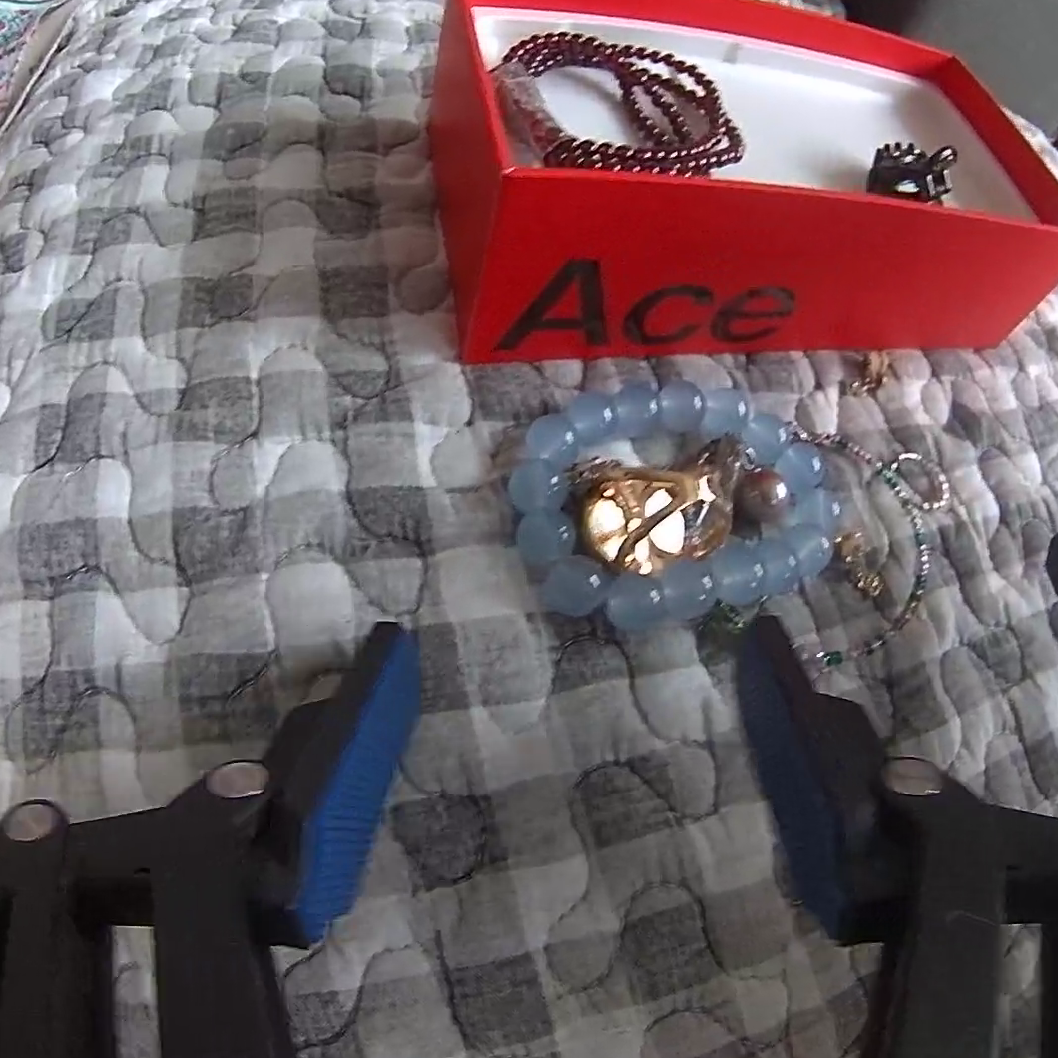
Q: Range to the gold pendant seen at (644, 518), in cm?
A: 14.7 centimeters, roughly.
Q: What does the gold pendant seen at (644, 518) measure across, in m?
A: Probably around 0.020 meters.
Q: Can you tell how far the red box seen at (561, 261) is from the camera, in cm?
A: Its depth is about 14.3 centimeters.
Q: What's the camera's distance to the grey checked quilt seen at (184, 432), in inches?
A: Estimated at 5.4 inches.
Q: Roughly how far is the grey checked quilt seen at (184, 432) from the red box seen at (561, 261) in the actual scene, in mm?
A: roughly 86 millimeters
